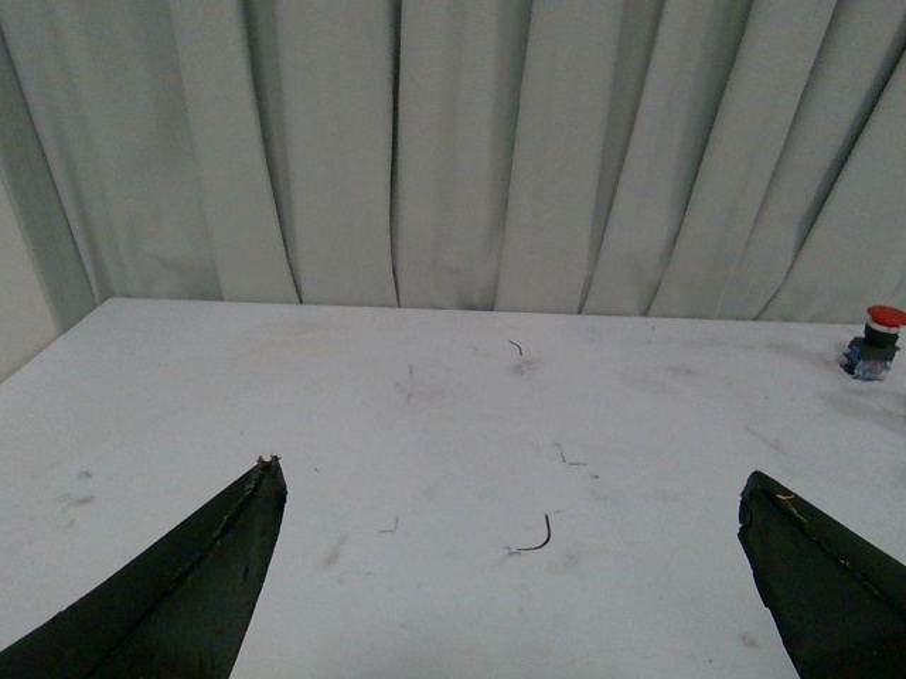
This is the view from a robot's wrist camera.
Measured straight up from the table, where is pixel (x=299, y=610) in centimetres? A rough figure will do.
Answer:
0
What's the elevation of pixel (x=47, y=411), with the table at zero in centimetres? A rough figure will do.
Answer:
0
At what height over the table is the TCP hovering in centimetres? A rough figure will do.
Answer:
26
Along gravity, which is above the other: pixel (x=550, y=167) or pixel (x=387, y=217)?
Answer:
pixel (x=550, y=167)
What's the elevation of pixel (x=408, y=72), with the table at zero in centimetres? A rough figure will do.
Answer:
28
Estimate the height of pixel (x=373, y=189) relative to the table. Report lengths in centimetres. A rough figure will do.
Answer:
16
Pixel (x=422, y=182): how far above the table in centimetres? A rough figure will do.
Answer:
17
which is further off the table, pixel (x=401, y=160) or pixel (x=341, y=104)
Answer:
pixel (x=341, y=104)
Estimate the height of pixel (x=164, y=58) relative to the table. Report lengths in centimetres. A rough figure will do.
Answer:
28
